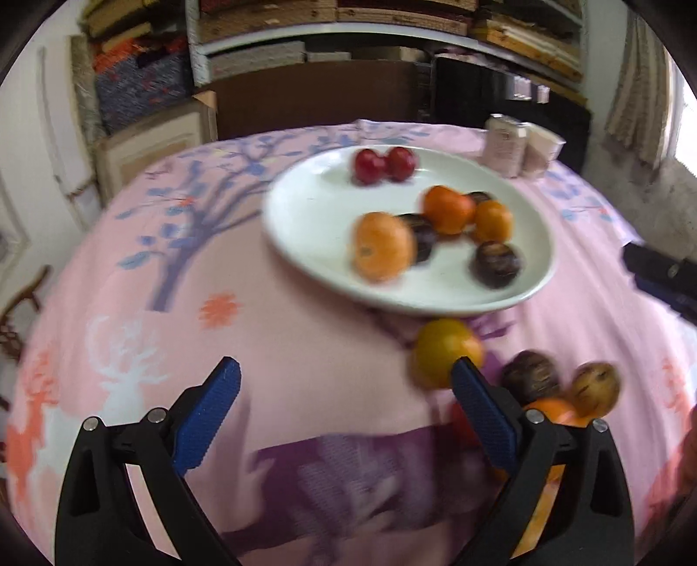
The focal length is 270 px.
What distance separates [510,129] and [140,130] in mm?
1290

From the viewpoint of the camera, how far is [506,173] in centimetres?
32.4

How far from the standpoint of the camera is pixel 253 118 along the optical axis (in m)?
0.865

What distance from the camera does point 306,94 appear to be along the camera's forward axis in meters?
0.836

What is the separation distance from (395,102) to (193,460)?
116.9 centimetres

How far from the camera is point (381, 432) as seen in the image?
12.4 centimetres

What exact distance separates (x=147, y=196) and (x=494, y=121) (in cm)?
53.5

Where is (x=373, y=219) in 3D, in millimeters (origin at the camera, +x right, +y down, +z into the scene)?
(18, -42, 163)

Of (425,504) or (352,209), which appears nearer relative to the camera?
(425,504)

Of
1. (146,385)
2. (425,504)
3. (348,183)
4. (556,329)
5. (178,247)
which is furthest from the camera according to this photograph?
(348,183)

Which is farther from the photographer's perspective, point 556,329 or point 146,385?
point 556,329

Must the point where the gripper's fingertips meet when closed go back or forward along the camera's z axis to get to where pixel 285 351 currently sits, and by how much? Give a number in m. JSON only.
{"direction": "forward", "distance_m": 0.027}

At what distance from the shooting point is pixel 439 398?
0.442 feet

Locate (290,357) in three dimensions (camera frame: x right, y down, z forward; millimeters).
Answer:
(-32, 42, 155)

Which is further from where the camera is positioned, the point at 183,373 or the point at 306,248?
the point at 306,248

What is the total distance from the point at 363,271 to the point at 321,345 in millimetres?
55

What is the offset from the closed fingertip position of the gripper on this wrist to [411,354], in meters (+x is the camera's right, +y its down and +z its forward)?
(0.040, 0.006, 0.023)

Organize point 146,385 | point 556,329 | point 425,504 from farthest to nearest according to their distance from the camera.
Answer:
1. point 556,329
2. point 146,385
3. point 425,504

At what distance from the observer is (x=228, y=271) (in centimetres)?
20.3

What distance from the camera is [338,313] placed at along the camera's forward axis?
0.175 metres

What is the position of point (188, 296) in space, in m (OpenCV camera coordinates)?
(-0.124, 0.007, 0.187)

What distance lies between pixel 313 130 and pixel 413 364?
442mm

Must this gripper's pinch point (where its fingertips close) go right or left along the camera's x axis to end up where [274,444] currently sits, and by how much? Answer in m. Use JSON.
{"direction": "left", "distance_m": 0.037}

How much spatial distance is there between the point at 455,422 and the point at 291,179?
245mm

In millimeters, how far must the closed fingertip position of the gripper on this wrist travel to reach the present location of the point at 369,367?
27

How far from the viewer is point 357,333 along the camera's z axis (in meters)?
0.164

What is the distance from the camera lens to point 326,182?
27.4 cm
